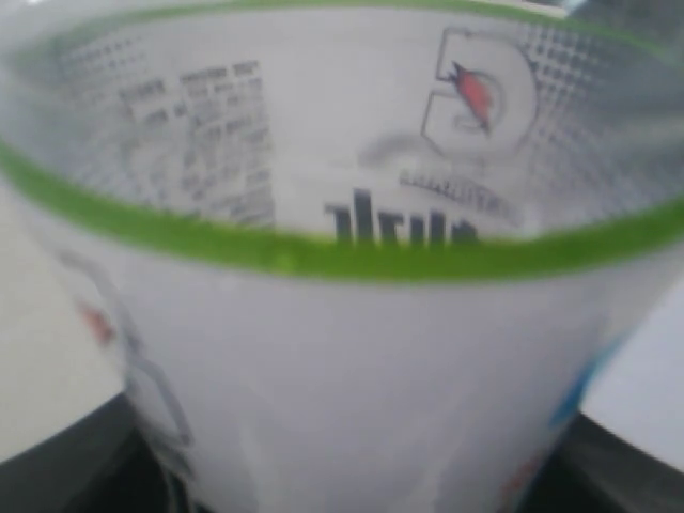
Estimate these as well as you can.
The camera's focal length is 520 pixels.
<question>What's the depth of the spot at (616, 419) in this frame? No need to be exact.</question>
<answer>~0.24 meters.</answer>
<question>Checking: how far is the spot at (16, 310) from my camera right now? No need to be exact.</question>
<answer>~0.29 meters.</answer>
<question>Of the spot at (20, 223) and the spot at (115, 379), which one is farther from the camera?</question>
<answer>The spot at (20, 223).</answer>
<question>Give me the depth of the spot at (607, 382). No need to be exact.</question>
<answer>~0.25 meters.</answer>
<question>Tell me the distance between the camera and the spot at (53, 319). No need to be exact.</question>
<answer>~0.28 meters.</answer>
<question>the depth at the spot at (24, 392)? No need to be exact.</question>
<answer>~0.25 meters.</answer>
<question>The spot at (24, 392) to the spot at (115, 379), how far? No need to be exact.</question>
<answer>~0.04 meters.</answer>
